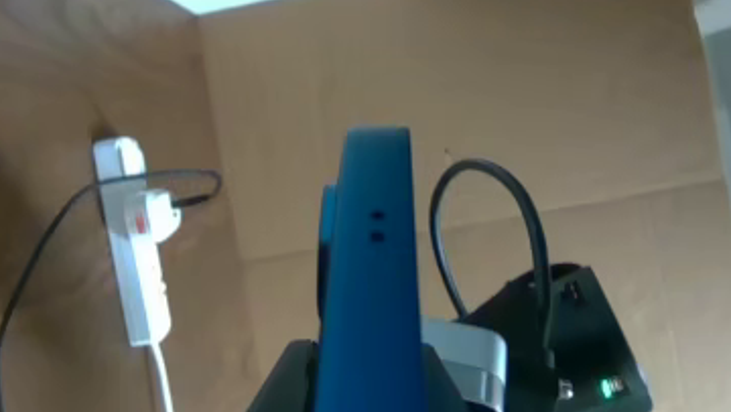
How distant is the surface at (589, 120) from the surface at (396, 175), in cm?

Roughly 96.5cm

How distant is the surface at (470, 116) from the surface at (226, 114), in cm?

Roughly 38.9cm

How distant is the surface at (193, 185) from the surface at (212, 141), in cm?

Roughly 14.2cm

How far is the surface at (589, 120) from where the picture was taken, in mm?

Roughly 994mm

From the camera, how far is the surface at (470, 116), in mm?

Roughly 1014mm

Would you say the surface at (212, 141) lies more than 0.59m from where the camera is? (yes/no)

Yes

